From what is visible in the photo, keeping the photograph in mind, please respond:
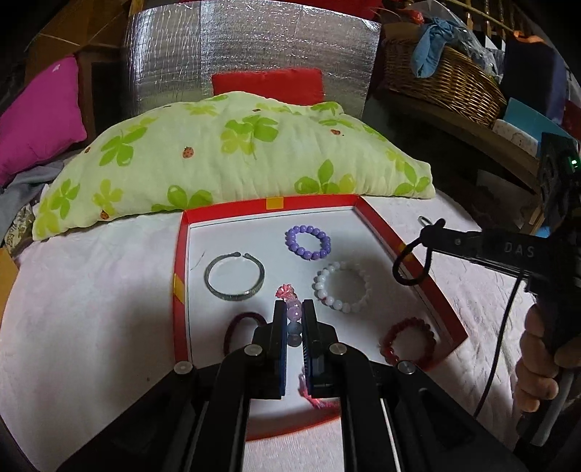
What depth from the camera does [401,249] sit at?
266 mm

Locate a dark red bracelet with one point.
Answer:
[409, 343]

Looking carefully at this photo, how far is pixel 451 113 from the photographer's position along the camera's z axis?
42.8 cm

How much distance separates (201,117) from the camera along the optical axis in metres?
0.32

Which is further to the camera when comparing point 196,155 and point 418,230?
point 418,230

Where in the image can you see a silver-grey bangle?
(234, 277)

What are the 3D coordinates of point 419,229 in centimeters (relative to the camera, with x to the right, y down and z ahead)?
(23.5, -3.7, 35.6)

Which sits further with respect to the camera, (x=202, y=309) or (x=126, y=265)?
(x=126, y=265)

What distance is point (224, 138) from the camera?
30.9cm

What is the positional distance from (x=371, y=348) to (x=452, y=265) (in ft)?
0.77

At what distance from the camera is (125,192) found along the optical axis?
26.3 cm

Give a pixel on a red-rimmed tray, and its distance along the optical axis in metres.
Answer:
(415,267), 0.243 metres

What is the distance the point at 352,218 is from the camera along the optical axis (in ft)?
1.09

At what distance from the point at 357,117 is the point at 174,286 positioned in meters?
0.95

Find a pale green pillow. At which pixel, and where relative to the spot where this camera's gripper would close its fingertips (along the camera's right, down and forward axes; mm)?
(232, 160), offset (-86, -169, 180)

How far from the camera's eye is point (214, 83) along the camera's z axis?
0.62 meters

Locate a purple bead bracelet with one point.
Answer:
(308, 238)

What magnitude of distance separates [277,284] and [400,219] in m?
0.27

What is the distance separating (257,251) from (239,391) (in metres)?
0.21

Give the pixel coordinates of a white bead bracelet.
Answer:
(341, 287)

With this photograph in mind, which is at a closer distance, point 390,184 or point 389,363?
point 389,363

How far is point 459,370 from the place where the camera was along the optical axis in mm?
165

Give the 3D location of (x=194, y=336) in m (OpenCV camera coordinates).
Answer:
(-0.086, 0.078, 0.176)
